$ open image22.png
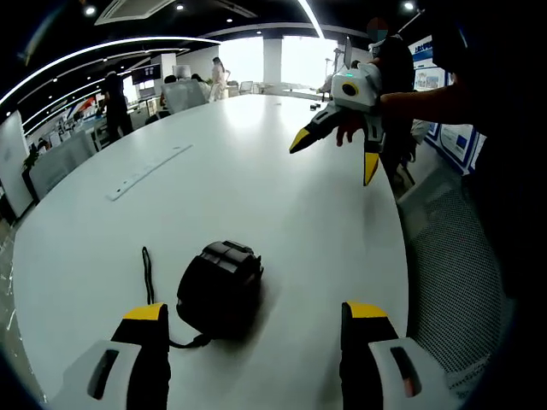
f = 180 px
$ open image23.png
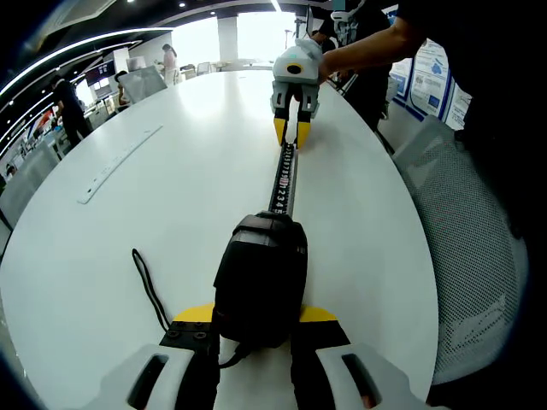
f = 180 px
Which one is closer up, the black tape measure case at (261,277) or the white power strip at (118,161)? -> the black tape measure case
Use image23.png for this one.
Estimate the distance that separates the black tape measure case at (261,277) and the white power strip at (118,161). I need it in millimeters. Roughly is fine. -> about 435 mm
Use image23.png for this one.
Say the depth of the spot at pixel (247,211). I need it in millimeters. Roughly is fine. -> about 214 mm
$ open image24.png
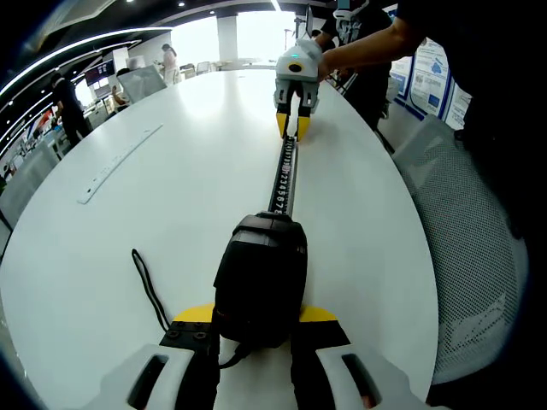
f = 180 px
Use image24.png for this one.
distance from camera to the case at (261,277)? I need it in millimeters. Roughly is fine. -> about 76 mm
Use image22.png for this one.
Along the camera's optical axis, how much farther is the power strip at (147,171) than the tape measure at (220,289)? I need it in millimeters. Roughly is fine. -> about 274 mm
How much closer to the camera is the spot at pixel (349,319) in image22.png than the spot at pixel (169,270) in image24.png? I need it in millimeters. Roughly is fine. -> 81 mm
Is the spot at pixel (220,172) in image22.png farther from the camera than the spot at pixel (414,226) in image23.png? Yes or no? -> yes
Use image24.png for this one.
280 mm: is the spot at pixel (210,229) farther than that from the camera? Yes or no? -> no
